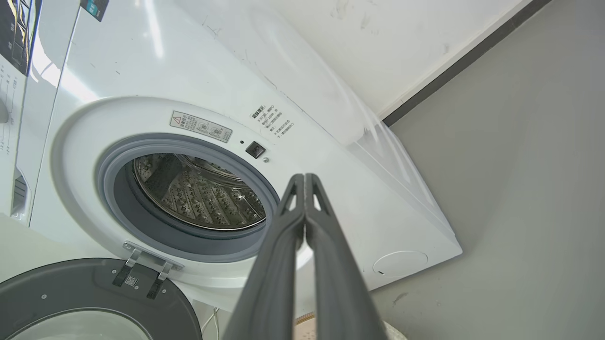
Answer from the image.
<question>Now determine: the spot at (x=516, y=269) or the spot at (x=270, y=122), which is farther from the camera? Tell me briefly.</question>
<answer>the spot at (x=516, y=269)</answer>
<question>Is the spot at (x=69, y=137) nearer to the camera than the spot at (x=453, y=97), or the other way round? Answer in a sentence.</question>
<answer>The spot at (x=69, y=137) is closer.</answer>
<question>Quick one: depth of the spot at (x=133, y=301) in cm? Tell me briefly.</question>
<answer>47.2cm, roughly.</answer>
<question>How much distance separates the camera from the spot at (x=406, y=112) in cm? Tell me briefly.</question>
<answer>90.2cm, roughly.</answer>
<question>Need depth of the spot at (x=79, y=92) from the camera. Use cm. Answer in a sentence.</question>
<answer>It's about 27.7cm away.</answer>
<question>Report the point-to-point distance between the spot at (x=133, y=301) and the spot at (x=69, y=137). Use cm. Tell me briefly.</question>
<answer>Somewhere around 35.7cm.</answer>
